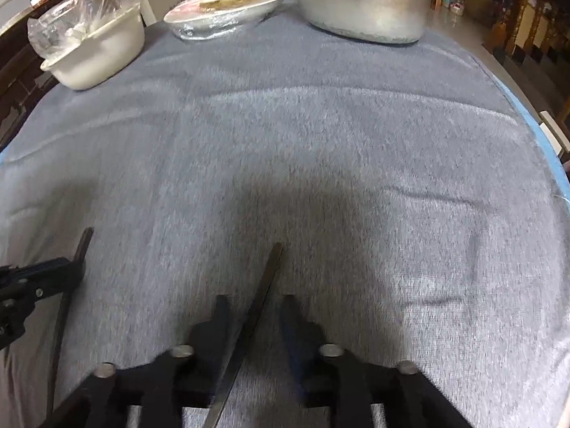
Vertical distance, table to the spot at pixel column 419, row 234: 0 mm
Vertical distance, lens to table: 131 mm
